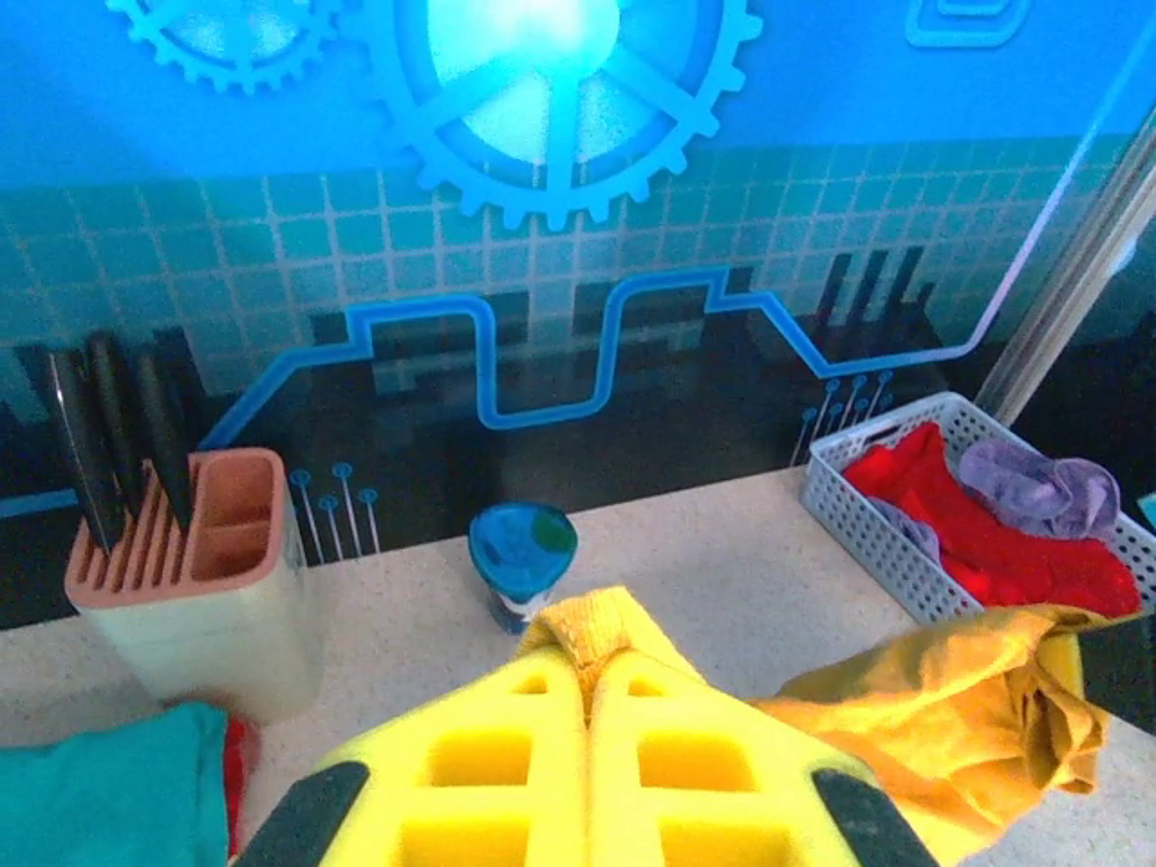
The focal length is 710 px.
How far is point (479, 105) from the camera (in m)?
0.47
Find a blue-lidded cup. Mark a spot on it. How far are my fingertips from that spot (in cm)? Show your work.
Where the fingertips would meet: pixel (587, 690), depth: about 9.3 cm
Blue-lidded cup: pixel (524, 542), depth: about 63.8 cm
Forward = object depth - fingertip depth = 63.8 - 9.3 = 54.5 cm
Right of the fingertips: about -4.9 cm
Down from the fingertips: about 6.6 cm
Total distance = sqrt(forward^2 + right^2 + down^2) = sqrt(54.5^2 + (-4.9)^2 + 6.6^2) = 55.1 cm
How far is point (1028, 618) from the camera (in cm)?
39.7
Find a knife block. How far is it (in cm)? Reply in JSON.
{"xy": [210, 613], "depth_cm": 47.2}
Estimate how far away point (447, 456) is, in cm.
67.9
